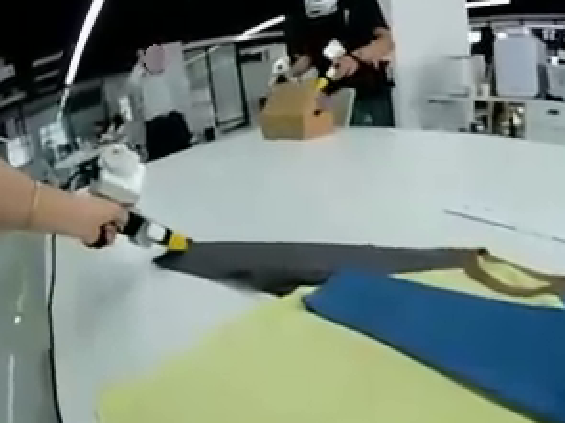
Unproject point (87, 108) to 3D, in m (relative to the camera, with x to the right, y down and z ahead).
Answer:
(-2.819, -1.493, 5.157)

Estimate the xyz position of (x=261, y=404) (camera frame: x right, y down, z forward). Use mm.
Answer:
(-22, 146, 287)

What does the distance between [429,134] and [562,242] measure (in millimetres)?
830

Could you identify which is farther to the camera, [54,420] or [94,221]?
[94,221]

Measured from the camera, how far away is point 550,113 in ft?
6.240

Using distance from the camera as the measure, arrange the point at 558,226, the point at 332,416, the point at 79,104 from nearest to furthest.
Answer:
1. the point at 332,416
2. the point at 558,226
3. the point at 79,104

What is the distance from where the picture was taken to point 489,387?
0.240 m

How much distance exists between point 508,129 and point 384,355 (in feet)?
8.637

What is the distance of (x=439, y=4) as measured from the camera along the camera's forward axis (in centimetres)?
275.9

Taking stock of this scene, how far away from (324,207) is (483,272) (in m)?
0.352

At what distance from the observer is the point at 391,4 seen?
2.557m

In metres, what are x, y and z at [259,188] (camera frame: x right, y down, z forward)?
(-0.052, -0.051, 0.909)

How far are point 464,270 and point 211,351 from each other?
27.9cm

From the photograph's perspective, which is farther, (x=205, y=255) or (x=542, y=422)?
(x=205, y=255)

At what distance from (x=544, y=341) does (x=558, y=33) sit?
5.302 meters

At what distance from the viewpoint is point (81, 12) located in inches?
159.00

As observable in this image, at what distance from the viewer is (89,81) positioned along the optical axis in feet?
16.647

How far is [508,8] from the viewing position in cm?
484.7

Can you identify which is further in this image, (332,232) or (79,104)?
(79,104)

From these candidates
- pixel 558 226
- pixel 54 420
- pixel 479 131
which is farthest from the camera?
pixel 479 131

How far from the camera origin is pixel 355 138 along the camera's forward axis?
1.327 m

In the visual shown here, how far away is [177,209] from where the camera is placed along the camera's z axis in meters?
0.903

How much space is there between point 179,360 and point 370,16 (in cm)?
158.0
